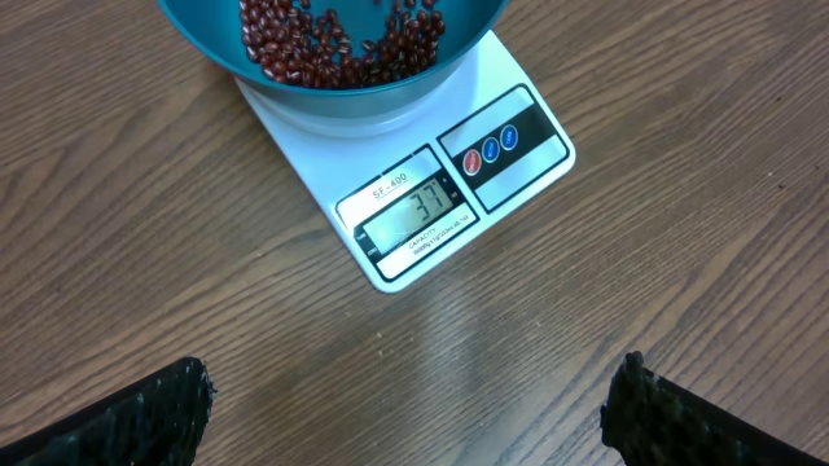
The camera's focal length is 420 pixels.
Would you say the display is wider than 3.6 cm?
No.
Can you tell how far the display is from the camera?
24.7 cm.
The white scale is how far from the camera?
24.8 cm.
